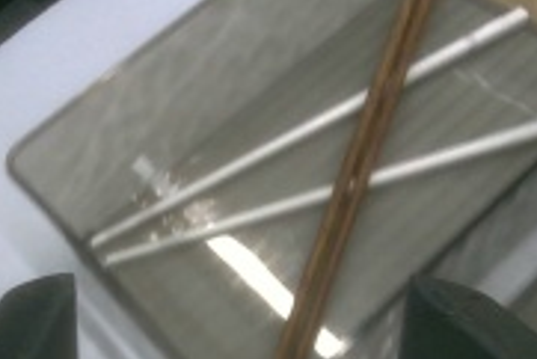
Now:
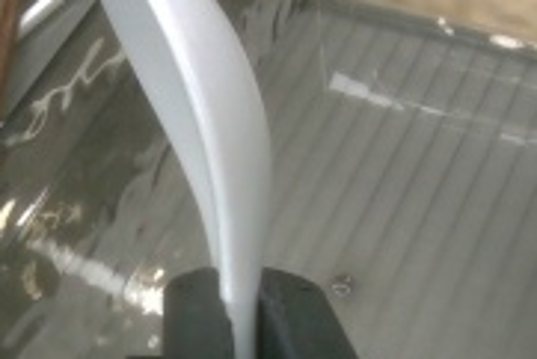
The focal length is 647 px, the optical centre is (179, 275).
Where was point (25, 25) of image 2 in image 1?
[408, 77]
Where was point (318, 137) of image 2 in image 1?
out of view
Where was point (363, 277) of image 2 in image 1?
out of view
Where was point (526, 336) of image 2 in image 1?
out of view
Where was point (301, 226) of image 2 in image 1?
out of view
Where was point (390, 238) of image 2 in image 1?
out of view
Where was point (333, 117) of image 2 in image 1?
out of view
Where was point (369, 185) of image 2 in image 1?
out of view
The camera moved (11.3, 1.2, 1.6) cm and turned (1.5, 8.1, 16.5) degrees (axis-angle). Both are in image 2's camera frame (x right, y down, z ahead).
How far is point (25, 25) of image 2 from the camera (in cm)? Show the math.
Same point in image 1: (408, 77)
Lens distortion: small
Corrected for the turn = (408, 77) rotated by (-1.5, -8.1, -16.5) degrees = (249, 60)
Shift in x = 249 - 25 = 224 px
Pixels from centre = 249 - 179 = 70 px
Depth = (focal length * move right - pixels from centre * move ahead) / shift = (647 * 11.3 - 70 * 1.6) / 224 = (7311.1 - 112) / 224 = 7199.1 / 224 = 32.1 cm
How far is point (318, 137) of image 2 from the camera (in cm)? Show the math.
Same point in image 1: out of view, so can't triangulate
Depth by eye ≈ 26.2 cm
